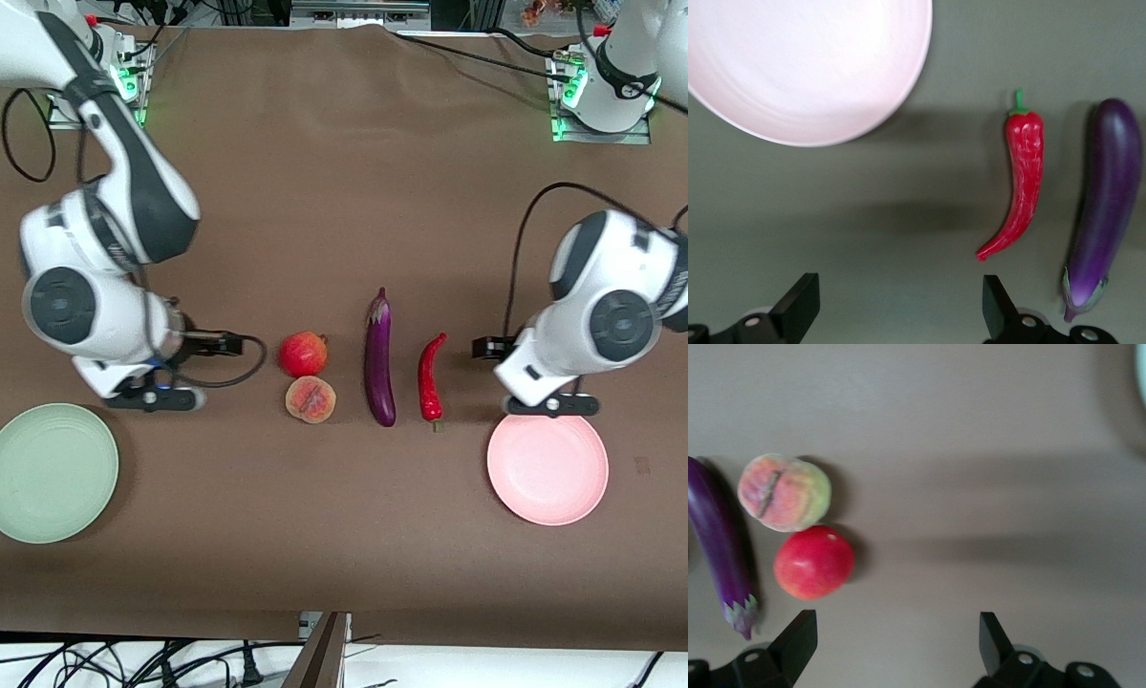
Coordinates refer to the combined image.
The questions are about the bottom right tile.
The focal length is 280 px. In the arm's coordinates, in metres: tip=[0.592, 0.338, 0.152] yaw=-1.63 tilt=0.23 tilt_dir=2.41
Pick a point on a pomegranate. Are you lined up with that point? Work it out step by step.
Pomegranate: at (814, 562)
Going straight down, the gripper lands at: (927, 531)
Gap right in the image: about -0.105 m
Gap up in the image: about -0.015 m
Image right, in the arm's axes = (cos(yaw), sin(yaw)) = (cos(-1.63), sin(-1.63)) = (-0.059, -0.998)
Image up, in the arm's axes = (-sin(yaw), cos(yaw)) = (0.998, -0.059)
Move = gap right * image right + gap up * image up = -0.105 * (-0.059, -0.998) + (-0.015) * (0.998, -0.059) = (-0.009, 0.106) m
Target = tip + move = (0.592, 0.338) + (-0.009, 0.106) = (0.583, 0.444) m
Distance to move = sqrt((-0.009)^2 + 0.106^2) = 0.106 m
Lined up (within 0.02 m)? 0.106 >= 0.02, so no
